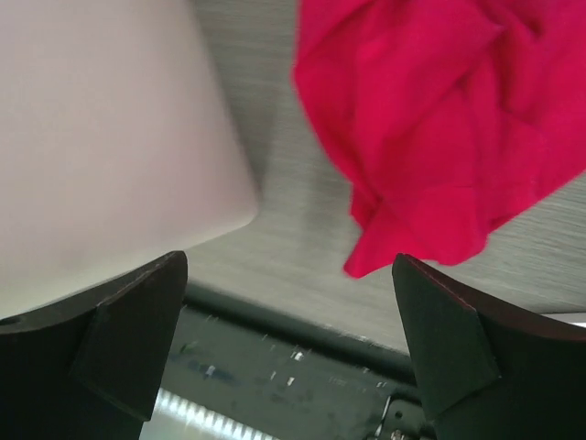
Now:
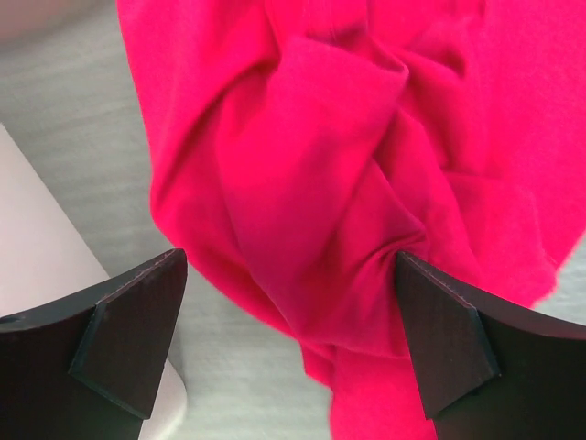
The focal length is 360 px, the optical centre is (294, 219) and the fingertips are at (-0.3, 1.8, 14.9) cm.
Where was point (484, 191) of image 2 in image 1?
[517, 129]
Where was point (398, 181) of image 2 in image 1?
[468, 106]
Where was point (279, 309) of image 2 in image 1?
[360, 160]
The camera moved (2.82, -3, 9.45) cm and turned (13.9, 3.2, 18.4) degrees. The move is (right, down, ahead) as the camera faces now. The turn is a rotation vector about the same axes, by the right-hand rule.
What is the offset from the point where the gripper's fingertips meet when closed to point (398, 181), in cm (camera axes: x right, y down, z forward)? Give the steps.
In image 1: (468, 106)
Lens distortion: too large to triangulate
Depth ≈ 14.5 cm
Right of the camera = (x − centre x) × depth / focal length = (398 − 294) × 14.5 / 360 = 4.2 cm
Down from the camera = (y − centre y) × depth / focal length = (181 − 219) × 14.5 / 360 = -1.5 cm
Offset = (right, down, depth) − fingertips = (4.2, -1.5, 14.5) − (-0.3, 1.8, 14.9) = (4.5, -3.3, -0.4) cm
Between the fingers? no
